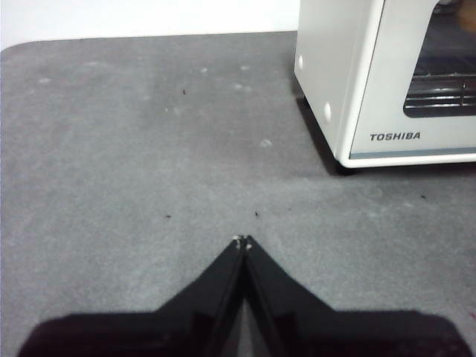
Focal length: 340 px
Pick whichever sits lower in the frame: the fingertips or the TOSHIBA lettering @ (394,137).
In the frame, the fingertips appear lower than the TOSHIBA lettering @ (394,137).
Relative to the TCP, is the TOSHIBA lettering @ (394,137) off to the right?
Yes.
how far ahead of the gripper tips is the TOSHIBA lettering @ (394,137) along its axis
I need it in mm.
About 161 millimetres along the axis.
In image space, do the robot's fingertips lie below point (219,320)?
No.
